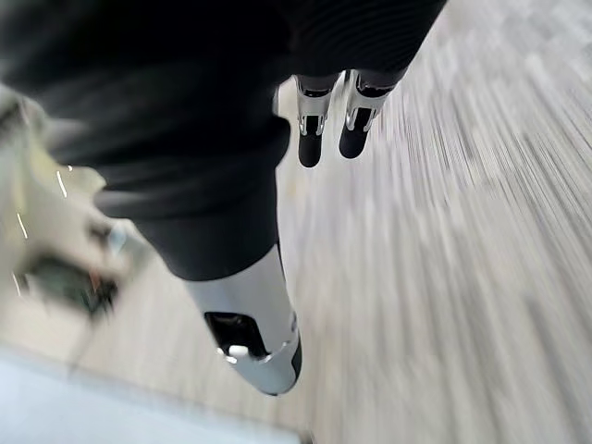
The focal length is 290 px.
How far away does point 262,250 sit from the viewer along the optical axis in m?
0.067

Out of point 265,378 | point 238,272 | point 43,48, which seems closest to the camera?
point 43,48

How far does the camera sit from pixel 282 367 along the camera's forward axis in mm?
94

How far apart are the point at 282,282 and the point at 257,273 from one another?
1.4 cm

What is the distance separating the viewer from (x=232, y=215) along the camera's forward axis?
0.058m

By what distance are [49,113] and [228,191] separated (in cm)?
3.0

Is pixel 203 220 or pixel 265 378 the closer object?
pixel 203 220

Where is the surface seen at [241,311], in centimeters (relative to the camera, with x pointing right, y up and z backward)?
(-0.9, -1.8, -6.9)

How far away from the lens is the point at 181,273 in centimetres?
6.4

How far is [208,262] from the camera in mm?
62

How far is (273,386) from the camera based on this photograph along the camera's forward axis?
0.328 feet

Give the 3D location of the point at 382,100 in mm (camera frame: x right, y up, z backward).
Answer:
(44, 59, -128)

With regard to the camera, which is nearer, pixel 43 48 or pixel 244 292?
pixel 43 48

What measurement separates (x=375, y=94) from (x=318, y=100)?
2.5cm

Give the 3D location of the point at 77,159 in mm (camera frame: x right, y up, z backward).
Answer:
(-35, 13, -51)

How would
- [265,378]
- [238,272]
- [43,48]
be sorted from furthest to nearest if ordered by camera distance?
[265,378]
[238,272]
[43,48]

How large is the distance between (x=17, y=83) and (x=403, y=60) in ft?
0.276

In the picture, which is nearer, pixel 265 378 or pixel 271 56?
pixel 271 56

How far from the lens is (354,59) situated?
0.061 metres

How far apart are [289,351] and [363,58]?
0.084m

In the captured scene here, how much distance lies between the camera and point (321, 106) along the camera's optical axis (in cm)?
13.7

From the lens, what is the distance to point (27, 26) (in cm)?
4.0
